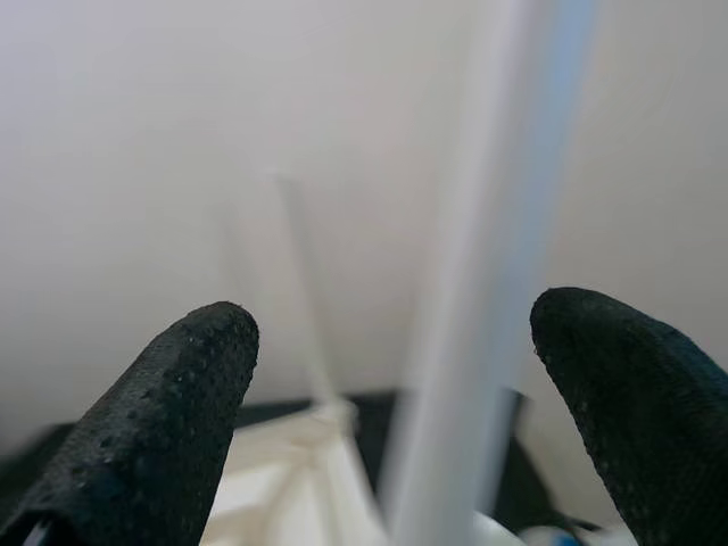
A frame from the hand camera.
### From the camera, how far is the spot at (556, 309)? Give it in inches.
3.7 inches

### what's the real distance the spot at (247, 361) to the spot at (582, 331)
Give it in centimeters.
6.5 centimeters

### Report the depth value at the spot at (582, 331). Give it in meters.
0.086 meters

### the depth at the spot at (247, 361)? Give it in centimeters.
9.5 centimeters

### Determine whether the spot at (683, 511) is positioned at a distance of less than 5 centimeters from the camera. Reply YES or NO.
NO

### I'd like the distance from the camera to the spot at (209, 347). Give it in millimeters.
80 millimeters

